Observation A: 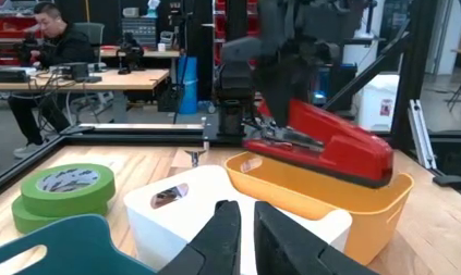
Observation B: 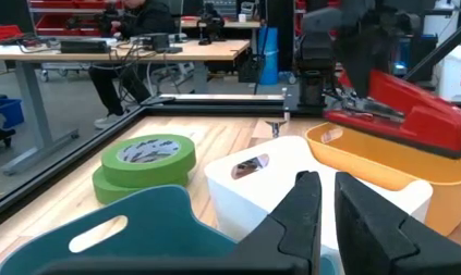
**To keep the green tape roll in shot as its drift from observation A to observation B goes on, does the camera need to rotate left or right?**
Right.

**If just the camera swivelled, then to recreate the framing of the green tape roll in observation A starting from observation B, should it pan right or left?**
Right.

